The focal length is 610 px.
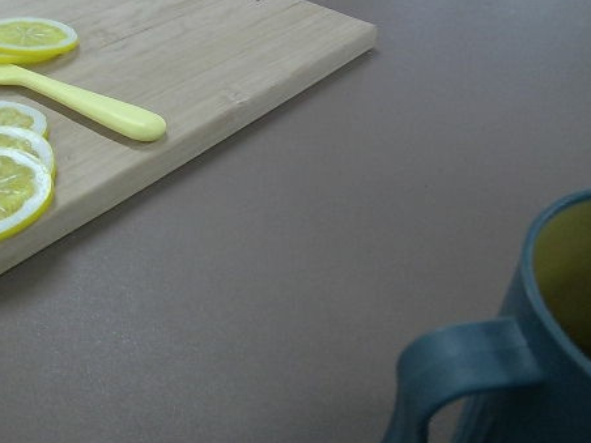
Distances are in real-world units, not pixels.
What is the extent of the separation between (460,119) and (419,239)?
4.66 inches

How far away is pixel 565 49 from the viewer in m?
0.458

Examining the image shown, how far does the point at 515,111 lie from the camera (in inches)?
15.10

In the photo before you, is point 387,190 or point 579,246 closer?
point 579,246

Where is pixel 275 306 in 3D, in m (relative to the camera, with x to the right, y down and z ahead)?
(-0.008, 0.035, 0.251)

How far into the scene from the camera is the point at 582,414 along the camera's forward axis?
12.4 cm

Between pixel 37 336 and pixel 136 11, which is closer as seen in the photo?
pixel 37 336

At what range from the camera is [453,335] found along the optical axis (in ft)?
0.456

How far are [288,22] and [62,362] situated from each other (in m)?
0.287

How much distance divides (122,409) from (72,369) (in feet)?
0.088

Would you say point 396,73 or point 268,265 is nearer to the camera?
point 268,265

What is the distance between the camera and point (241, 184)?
0.311 meters

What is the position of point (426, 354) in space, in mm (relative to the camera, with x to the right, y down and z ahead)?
(30, 30, 138)

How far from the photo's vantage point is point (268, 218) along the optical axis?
0.961ft

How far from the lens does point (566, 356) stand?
0.400ft

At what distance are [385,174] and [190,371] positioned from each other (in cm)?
15.5

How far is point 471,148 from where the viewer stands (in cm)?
35.0

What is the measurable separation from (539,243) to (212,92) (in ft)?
0.770

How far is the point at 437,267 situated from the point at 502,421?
12.8 cm

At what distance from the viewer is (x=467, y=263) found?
0.278 meters

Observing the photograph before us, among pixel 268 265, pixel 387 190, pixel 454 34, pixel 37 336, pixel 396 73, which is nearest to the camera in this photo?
pixel 37 336

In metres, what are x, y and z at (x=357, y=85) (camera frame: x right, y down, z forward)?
(0.040, -0.088, 0.398)

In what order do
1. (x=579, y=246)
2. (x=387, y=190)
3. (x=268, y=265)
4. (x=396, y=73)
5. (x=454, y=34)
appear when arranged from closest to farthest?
(x=579, y=246), (x=268, y=265), (x=387, y=190), (x=396, y=73), (x=454, y=34)
